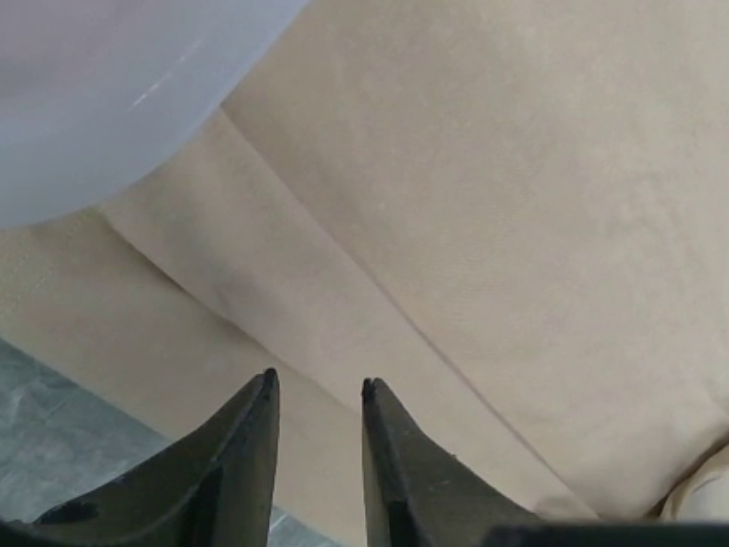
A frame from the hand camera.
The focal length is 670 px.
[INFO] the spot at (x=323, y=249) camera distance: 9.1 in
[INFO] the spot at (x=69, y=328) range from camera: 7.7 in
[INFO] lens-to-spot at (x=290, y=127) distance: 8.2 in
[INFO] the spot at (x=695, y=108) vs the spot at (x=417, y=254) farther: the spot at (x=695, y=108)
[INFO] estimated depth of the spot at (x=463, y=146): 9.7 in
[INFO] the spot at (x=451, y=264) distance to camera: 10.4 in
